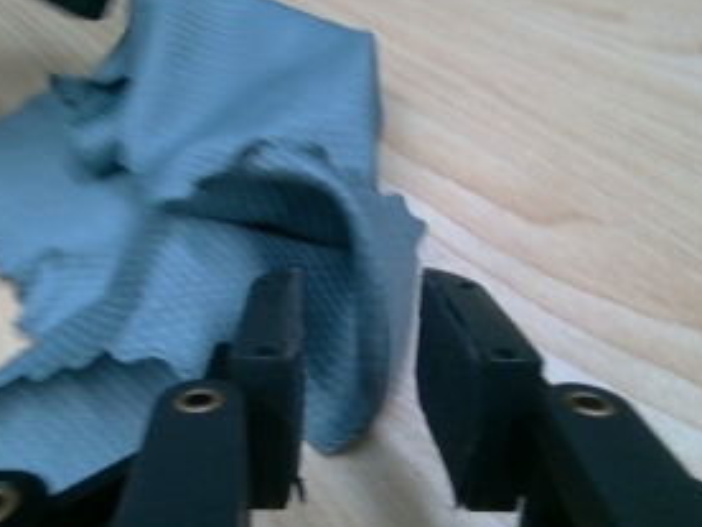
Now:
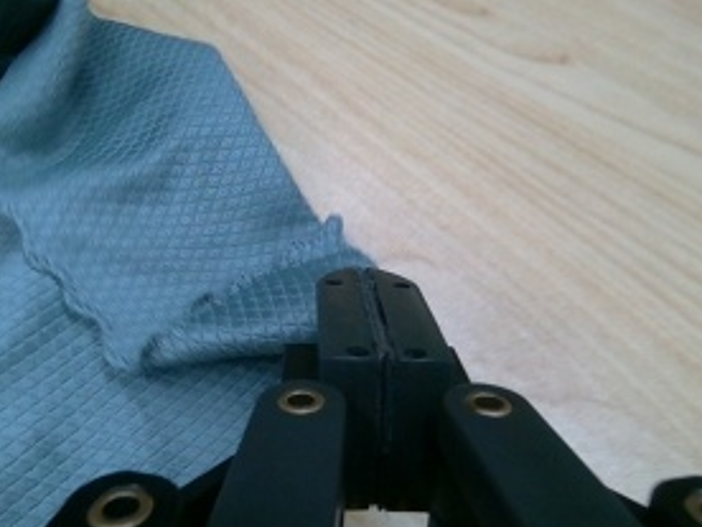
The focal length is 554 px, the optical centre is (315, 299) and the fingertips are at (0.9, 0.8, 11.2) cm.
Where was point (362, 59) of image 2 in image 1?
[512, 62]
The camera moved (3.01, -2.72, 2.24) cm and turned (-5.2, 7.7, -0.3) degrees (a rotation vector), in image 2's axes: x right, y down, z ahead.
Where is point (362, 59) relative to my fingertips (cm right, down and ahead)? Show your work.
Match in image 1: (512, 62)
Lens distortion: small
With the camera's turn undone = (512, 62) rotated by (5.2, -7.7, 0.3) degrees = (439, 11)
Disparity in x = 439 - 362 = 77 px
Pixels from centre = 439 - 315 = 124 px
Depth = (focal length * move right - pixels from centre * move ahead) / disparity = (554 * 3.01 - 124 * 2.24) / 77 = (1667.54 - 277.76) / 77 = 1389.78 / 77 = 18.0 cm
Right of the camera = (x - centre x) * depth / focal length = (362 - 315) * 18.0 / 554 = 1.5 cm
Down from the camera = (y - centre y) * depth / focal length = (59 - 299) * 18.0 / 554 = -7.8 cm
Offset = (right, down, depth) - fingertips = (1.5, -7.8, 18.0) - (0.9, 0.8, 11.2) = (0.6, -8.6, 6.8) cm
Between the fingers? no
